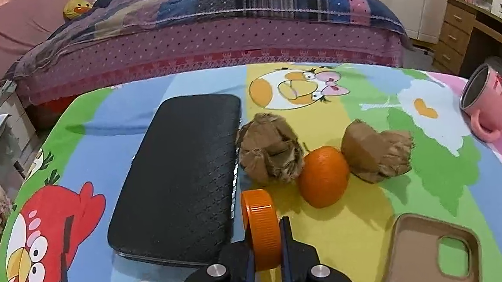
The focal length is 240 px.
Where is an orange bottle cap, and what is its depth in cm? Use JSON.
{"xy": [261, 234], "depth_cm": 9.1}
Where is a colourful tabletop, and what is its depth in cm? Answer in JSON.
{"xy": [330, 246], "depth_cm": 13.5}
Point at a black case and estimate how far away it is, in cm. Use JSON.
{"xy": [182, 176], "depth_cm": 15.3}
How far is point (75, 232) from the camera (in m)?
0.134
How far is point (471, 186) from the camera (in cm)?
15.9
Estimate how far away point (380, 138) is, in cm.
14.0
